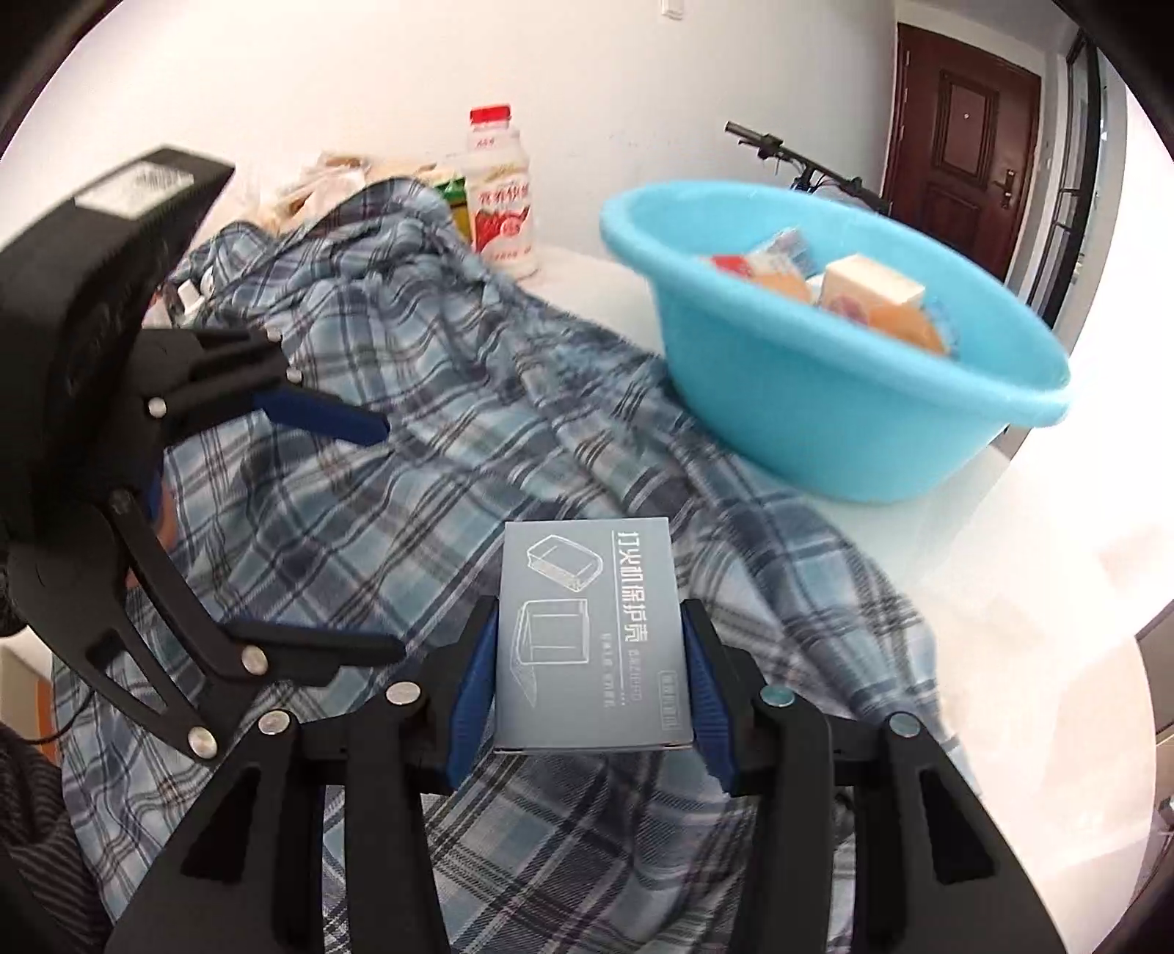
Planning a pinch grasp on the small grey box at pixel column 593, row 674: how wide is it?
Measured across, the small grey box at pixel column 593, row 674 comes to 4.5 cm.
Where along the depth axis is the blue plaid shirt, counting from the camera?
Looking through the camera, the blue plaid shirt is about 27.7 cm away.
Looking at this photo, what's the depth of the small grey box at pixel column 593, row 674?
The z-distance from the camera to the small grey box at pixel column 593, row 674 is 9.9 cm.
